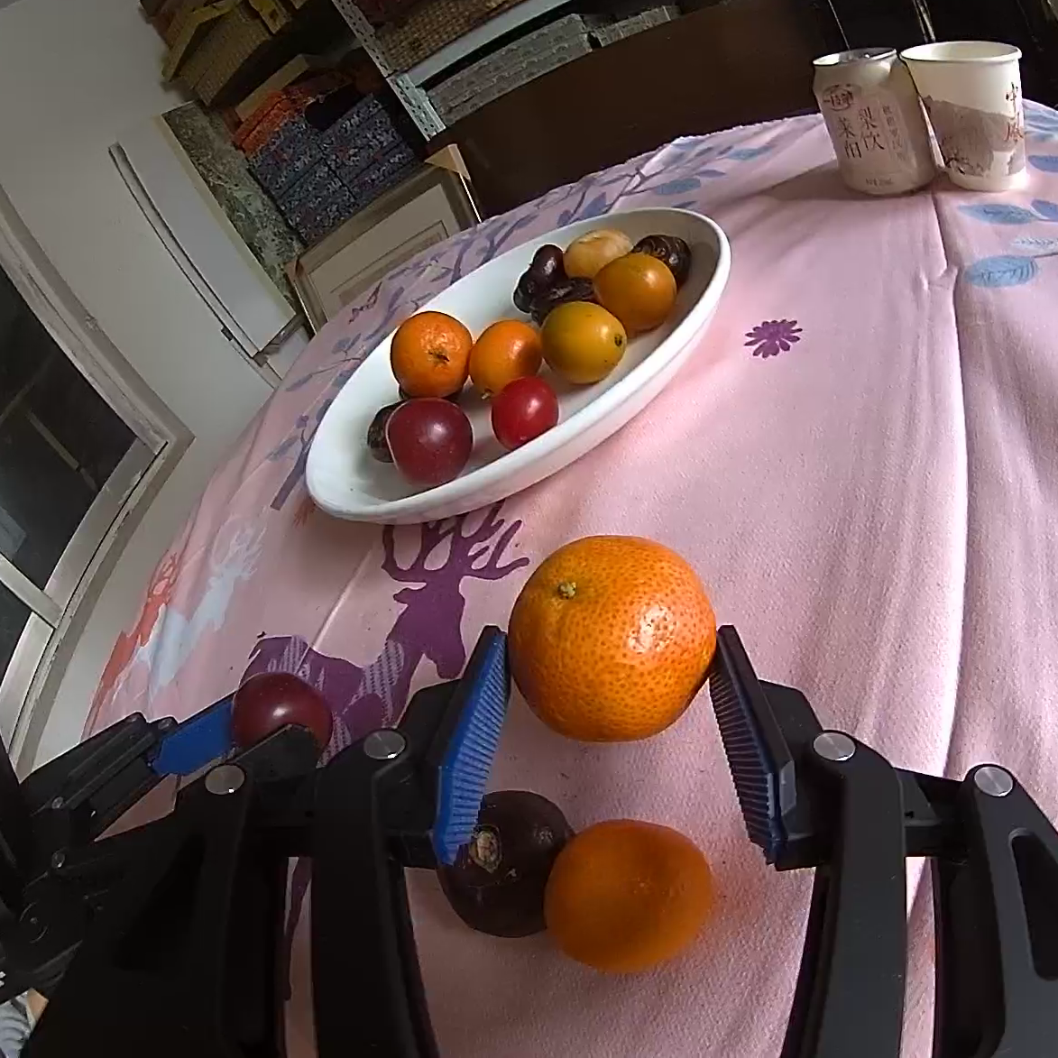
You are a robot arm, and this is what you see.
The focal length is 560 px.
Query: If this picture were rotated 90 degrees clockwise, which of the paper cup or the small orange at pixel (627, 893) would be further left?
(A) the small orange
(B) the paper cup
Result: (A) the small orange
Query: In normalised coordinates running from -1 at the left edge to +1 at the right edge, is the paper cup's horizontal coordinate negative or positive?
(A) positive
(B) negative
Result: (A) positive
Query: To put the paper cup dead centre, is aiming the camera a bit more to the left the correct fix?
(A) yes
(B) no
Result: (B) no
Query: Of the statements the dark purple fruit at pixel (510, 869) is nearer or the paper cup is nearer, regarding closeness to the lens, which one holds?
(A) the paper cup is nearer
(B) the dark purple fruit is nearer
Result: (B) the dark purple fruit is nearer
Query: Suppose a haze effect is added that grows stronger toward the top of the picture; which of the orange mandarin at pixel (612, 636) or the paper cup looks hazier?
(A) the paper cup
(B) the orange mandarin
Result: (A) the paper cup
